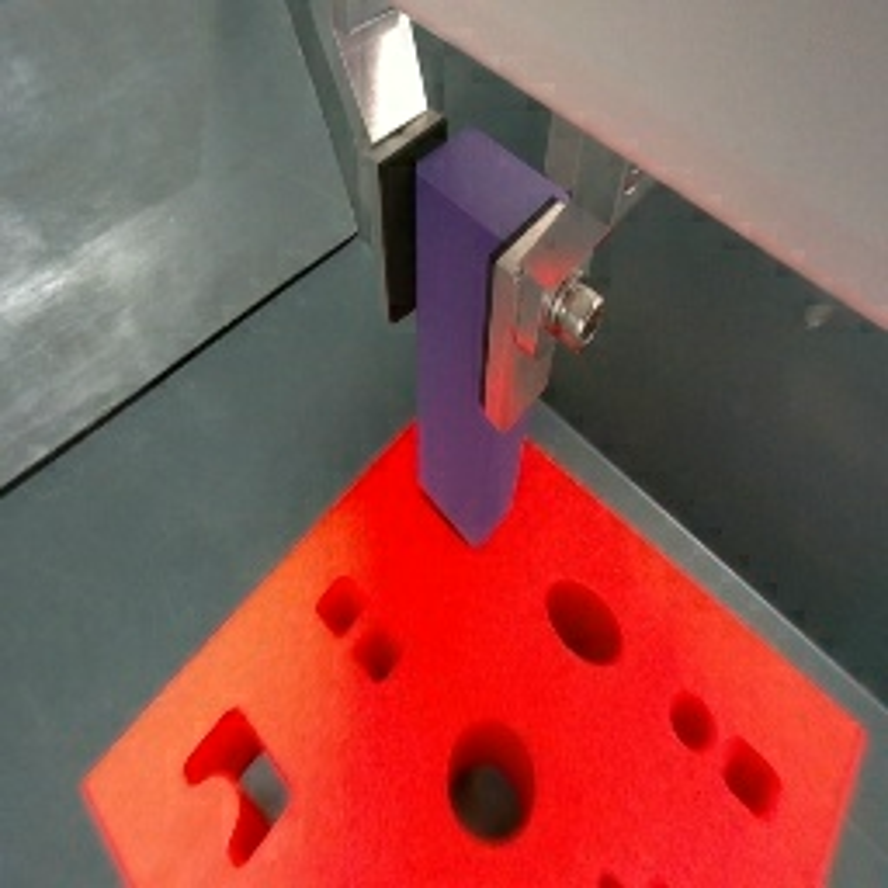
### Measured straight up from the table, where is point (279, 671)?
Relative to the table, the height of point (279, 671) is 5.0cm.

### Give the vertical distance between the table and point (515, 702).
Relative to the table, the height of point (515, 702) is 4.9cm.

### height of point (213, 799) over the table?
Relative to the table, the height of point (213, 799) is 5.0cm.

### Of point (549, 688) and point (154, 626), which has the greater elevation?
Of point (549, 688) and point (154, 626), point (549, 688) is higher.

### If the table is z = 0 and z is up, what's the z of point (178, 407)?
Measured up from the table, point (178, 407) is at 0.0cm.

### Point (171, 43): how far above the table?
Relative to the table, the height of point (171, 43) is 11.1cm.

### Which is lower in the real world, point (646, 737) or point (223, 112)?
Of point (646, 737) and point (223, 112), point (646, 737) is lower.

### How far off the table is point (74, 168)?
Measured up from the table, point (74, 168) is at 8.6cm.

